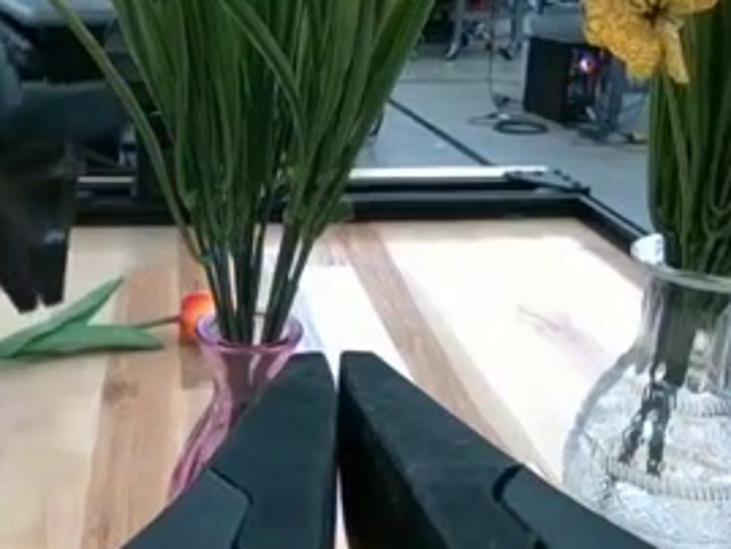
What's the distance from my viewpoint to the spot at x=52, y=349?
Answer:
about 0.522 meters
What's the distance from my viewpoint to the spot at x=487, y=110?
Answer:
about 4.953 meters
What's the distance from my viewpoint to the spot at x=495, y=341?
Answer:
about 0.583 meters
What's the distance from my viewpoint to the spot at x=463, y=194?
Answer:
about 0.848 meters
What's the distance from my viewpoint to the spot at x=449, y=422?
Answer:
about 0.086 meters
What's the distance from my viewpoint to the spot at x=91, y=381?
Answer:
about 0.490 meters
